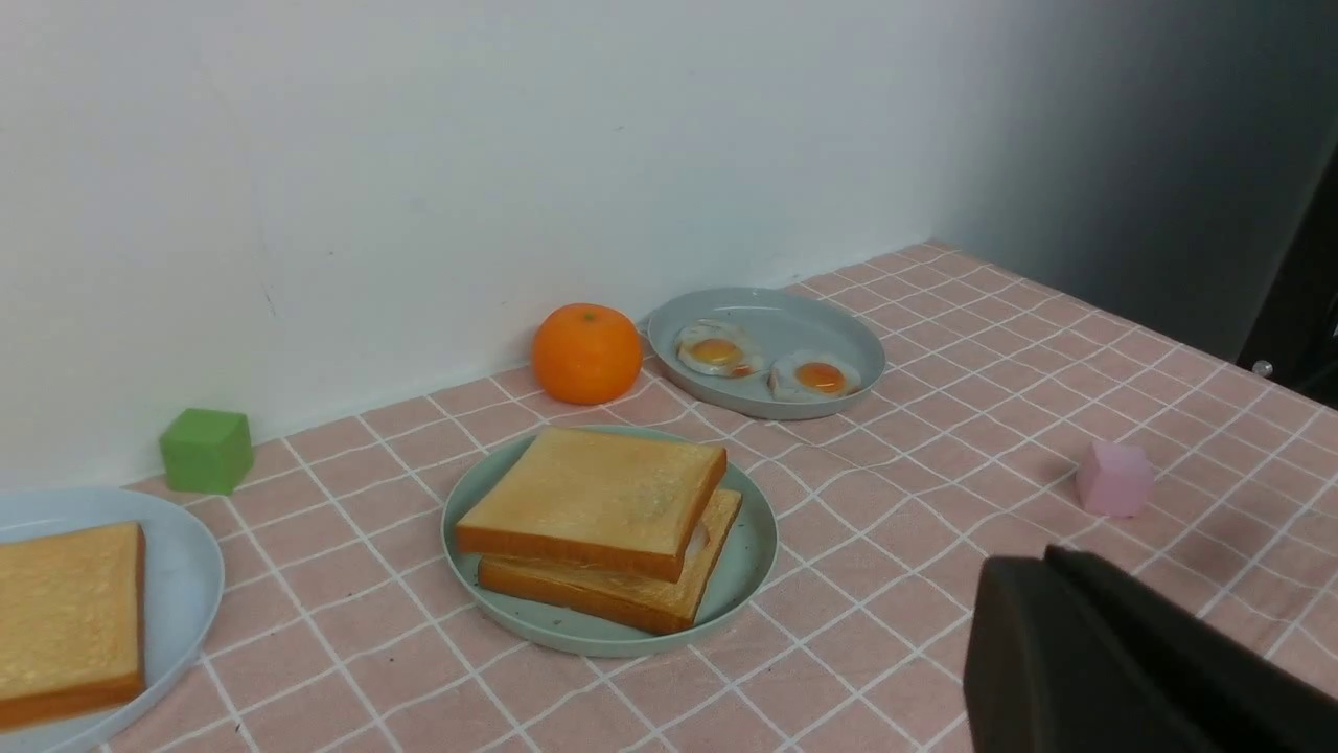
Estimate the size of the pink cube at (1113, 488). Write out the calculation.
True size: about 4.8 cm
Edges: (1109, 515), (1120, 445)
Size in the image = sqrt((1120 - 1109)^2 + (515 - 445)^2) = 71 px
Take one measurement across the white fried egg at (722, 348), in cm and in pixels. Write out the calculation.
True size: about 6.9 cm
Edges: (675, 344), (759, 352)
Size in the image = sqrt((759 - 675)^2 + (352 - 344)^2) = 84 px
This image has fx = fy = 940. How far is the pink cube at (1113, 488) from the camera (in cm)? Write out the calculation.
Depth = focal length * true size / size in the image = 940 * 4.8 / 71 = 63.5 cm
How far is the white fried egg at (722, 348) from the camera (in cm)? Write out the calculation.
Depth = focal length * true size / size in the image = 940 * 6.9 / 84 = 77.2 cm
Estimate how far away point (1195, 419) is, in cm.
78.3
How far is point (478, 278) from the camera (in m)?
0.665
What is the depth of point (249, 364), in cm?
58.8
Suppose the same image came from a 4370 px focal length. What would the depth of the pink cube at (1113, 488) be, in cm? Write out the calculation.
Depth = focal length * true size / size in the image = 4370 * 4.8 / 71 = 295.4 cm
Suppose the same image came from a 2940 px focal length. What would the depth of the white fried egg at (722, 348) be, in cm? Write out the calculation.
Depth = focal length * true size / size in the image = 2940 * 6.9 / 84 = 241.5 cm
